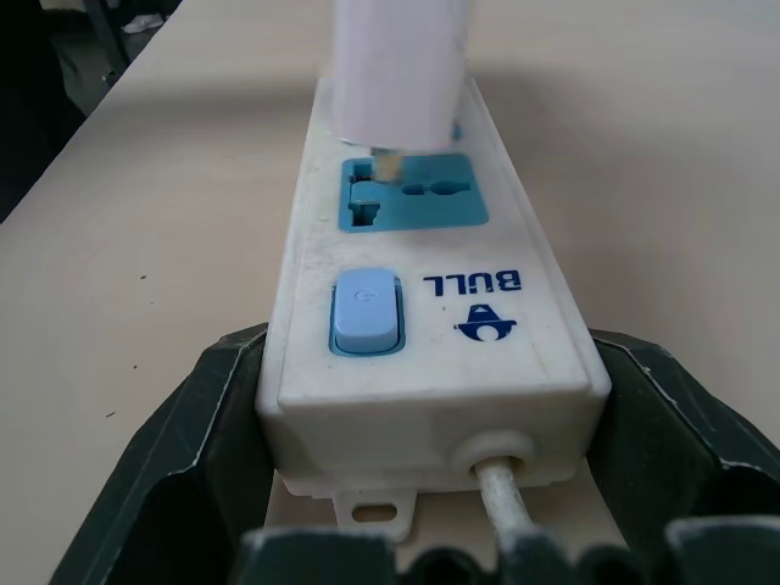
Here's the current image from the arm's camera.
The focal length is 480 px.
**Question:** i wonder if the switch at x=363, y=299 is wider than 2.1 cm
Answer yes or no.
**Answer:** no

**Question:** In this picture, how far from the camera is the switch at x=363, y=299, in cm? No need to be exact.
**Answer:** Estimated at 8 cm.

